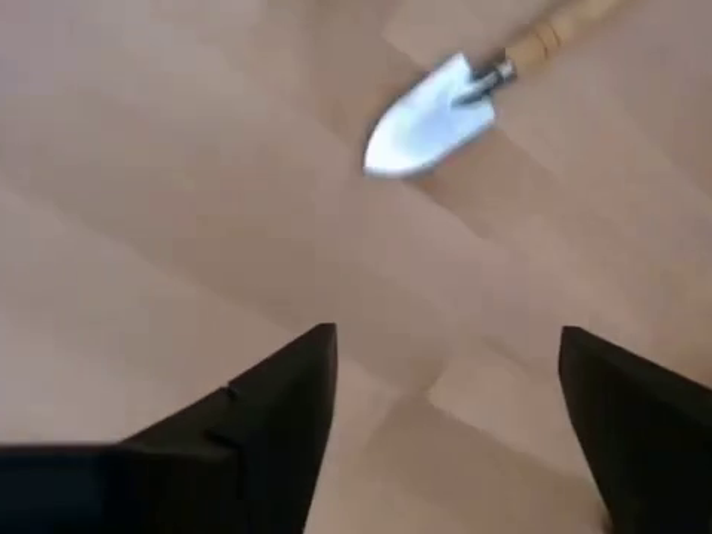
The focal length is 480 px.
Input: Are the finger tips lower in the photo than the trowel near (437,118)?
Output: yes
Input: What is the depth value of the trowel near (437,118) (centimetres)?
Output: 22.8 cm
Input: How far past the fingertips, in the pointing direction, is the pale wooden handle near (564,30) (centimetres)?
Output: 16.9 cm
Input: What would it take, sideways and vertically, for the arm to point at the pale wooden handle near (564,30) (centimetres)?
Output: right by 6.7 cm / up by 8.2 cm
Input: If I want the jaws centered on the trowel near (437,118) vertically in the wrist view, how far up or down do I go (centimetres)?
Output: up by 4.1 cm
